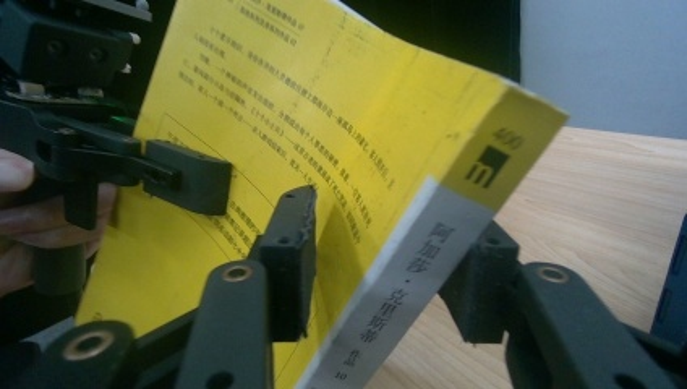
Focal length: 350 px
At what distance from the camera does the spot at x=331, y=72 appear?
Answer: 11.8cm, roughly.
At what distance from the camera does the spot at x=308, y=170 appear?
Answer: 11.4cm, roughly.
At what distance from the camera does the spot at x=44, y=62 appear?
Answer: 16.7cm, roughly.
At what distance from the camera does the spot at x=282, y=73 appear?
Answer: 13.9cm, roughly.
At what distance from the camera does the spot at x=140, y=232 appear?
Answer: 17.4cm, roughly.
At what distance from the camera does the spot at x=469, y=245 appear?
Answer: 7.5cm, roughly.
